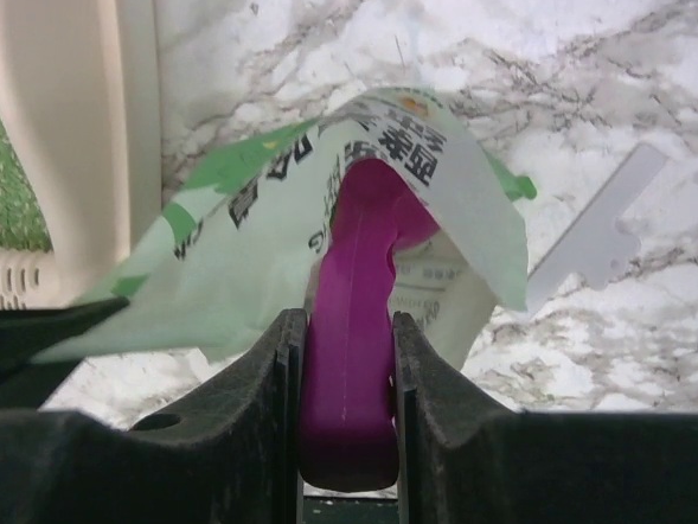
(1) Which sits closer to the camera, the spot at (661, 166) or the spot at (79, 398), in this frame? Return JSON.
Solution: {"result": "spot at (661, 166)"}
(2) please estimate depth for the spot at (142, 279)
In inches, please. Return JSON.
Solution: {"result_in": 10.5}
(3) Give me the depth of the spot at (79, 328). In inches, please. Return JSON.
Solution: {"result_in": 9.0}
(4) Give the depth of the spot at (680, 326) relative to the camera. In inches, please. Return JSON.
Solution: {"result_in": 14.3}
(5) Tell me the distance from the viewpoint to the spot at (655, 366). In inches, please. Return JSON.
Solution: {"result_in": 14.8}
